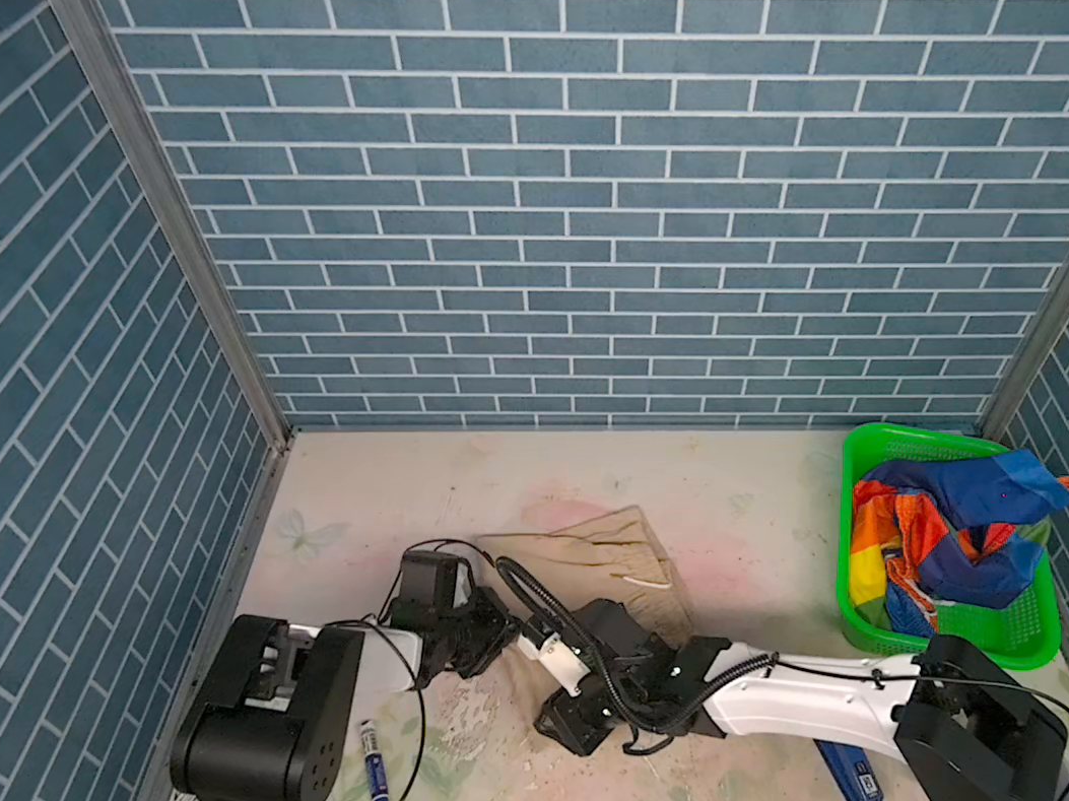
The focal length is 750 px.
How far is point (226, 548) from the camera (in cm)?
113.6
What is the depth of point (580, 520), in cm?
112.2
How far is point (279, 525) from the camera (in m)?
1.12
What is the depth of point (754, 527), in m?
1.12
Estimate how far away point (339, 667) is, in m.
0.52
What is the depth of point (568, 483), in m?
1.17
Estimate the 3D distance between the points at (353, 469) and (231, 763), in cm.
75.6
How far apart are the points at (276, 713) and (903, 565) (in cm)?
78.4
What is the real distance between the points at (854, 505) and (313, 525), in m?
0.79
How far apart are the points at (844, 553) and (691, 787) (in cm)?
35.5
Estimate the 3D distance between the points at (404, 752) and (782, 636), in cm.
50.2
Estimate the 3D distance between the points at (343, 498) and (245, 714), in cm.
67.6
